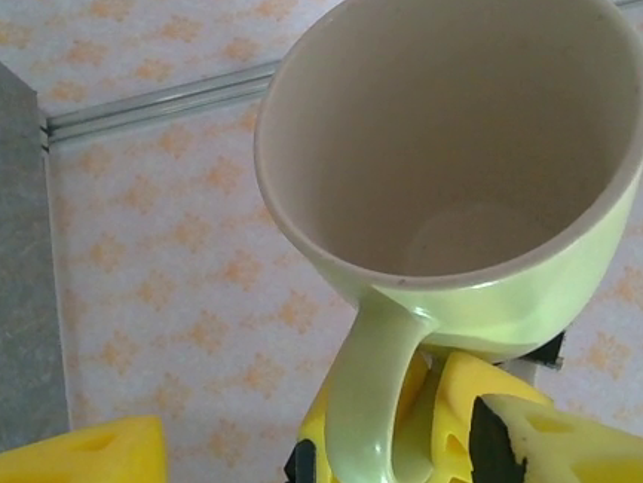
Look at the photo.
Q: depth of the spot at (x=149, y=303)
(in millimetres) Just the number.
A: 799
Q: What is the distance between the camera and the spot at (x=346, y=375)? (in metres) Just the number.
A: 0.118
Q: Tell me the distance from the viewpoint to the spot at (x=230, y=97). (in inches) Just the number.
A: 33.2
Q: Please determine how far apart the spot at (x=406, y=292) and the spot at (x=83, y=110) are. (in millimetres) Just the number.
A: 847
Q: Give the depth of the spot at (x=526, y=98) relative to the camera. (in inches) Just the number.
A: 5.9
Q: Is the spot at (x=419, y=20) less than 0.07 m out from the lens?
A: no
